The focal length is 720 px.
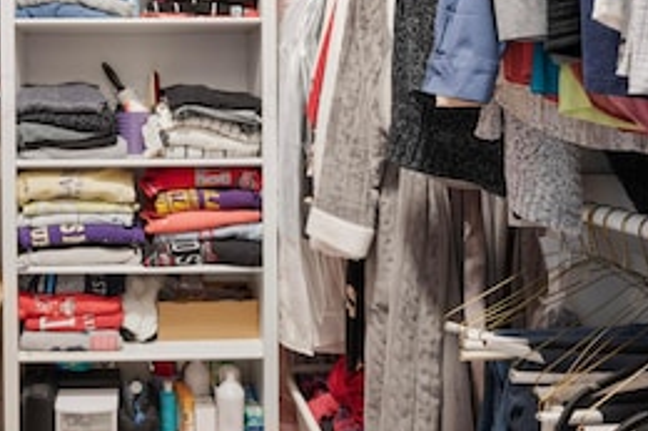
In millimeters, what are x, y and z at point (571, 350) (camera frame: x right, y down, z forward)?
(311, 168, 1125)

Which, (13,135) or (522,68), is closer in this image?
(522,68)

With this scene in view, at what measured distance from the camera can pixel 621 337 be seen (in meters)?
1.15

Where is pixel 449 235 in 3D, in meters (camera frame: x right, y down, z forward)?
(0.23, 0.03, 1.57)

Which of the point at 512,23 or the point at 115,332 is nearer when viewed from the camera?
the point at 512,23

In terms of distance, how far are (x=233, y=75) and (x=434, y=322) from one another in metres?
1.08

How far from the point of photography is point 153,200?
204cm

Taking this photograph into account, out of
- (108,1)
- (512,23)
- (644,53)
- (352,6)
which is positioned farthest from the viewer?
(108,1)

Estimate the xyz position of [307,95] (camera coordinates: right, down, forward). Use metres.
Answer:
(-0.05, -0.32, 1.91)

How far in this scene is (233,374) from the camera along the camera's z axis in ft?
7.15

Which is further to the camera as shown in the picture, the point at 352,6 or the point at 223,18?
the point at 223,18

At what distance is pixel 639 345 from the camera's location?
1123 millimetres

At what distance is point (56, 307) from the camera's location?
6.38ft

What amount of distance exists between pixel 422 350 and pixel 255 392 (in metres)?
0.89

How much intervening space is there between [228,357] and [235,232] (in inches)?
13.7

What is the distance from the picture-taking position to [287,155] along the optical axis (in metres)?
2.01

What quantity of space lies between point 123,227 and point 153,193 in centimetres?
15

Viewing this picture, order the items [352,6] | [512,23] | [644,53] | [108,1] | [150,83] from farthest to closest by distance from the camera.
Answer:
[150,83]
[108,1]
[352,6]
[512,23]
[644,53]

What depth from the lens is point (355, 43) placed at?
159 cm

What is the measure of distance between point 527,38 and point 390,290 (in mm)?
768

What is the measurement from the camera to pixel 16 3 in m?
1.78

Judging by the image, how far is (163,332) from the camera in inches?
82.4

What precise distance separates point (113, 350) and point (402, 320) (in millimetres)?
845
